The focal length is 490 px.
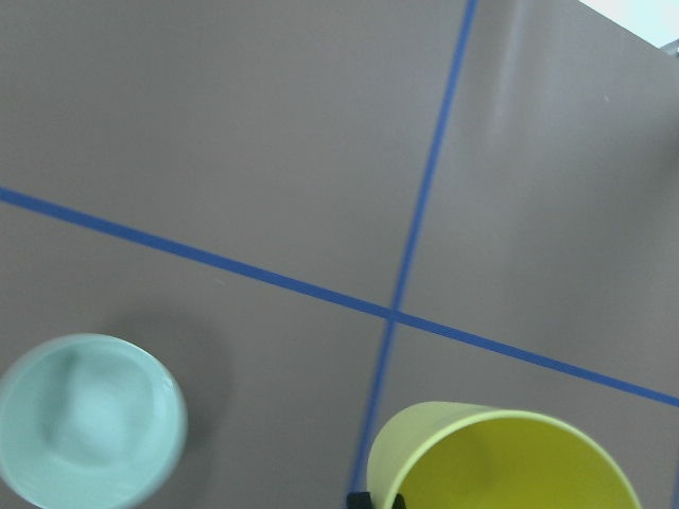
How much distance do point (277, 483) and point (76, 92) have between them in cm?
35.4

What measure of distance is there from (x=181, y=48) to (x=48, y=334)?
250 millimetres

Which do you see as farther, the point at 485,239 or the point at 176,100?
the point at 485,239

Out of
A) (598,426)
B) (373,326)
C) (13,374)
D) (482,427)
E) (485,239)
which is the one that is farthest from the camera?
(598,426)

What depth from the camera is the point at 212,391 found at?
0.404 metres

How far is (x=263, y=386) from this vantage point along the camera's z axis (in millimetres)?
417

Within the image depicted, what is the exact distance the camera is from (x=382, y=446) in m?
0.198

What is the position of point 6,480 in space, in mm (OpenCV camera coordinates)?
(-219, 147, 322)

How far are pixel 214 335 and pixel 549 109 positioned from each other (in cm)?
41.3

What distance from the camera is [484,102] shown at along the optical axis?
50.2cm

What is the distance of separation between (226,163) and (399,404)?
0.266 meters

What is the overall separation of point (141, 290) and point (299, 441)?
0.603ft

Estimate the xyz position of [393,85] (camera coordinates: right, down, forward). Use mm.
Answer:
(50, -164, 469)

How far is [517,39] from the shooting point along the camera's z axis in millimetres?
518

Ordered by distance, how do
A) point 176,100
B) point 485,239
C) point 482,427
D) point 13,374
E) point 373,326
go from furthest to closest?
point 485,239 > point 373,326 > point 176,100 > point 13,374 > point 482,427

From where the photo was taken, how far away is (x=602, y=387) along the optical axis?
1.751 ft

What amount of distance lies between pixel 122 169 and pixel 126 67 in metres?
0.082

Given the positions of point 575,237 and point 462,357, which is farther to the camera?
point 575,237

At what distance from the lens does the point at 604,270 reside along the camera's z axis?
1.780ft

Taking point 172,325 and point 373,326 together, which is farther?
point 373,326

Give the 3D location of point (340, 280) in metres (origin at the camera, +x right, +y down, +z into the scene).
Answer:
(0.000, 0.021, 0.444)

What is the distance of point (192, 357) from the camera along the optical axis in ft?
1.314

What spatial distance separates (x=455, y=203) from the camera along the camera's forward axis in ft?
1.593
